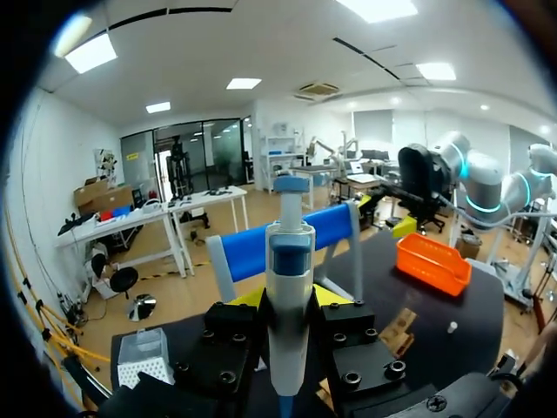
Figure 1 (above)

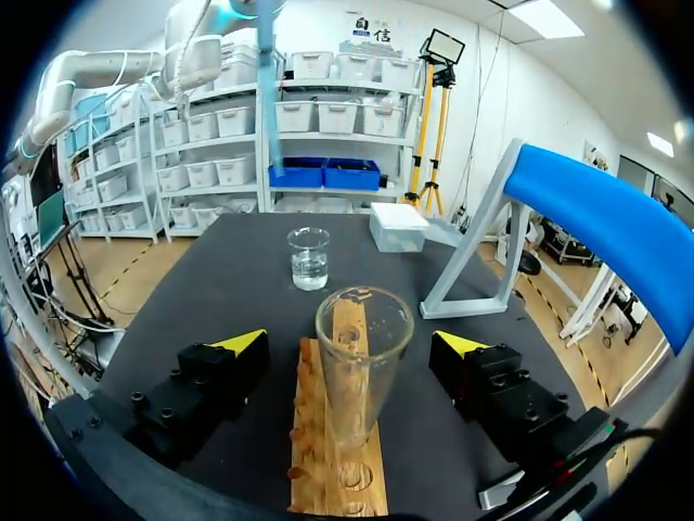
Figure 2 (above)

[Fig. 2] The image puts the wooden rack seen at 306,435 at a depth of 0.5 feet.
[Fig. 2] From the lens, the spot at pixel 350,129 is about 4.7 feet away.
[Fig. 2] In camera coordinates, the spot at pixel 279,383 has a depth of 0.7 feet.
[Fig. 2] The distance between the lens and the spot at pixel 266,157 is 5.1 feet.
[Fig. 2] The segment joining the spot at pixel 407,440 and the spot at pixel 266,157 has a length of 5.9 feet.
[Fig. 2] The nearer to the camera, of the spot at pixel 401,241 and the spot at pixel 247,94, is the spot at pixel 401,241.
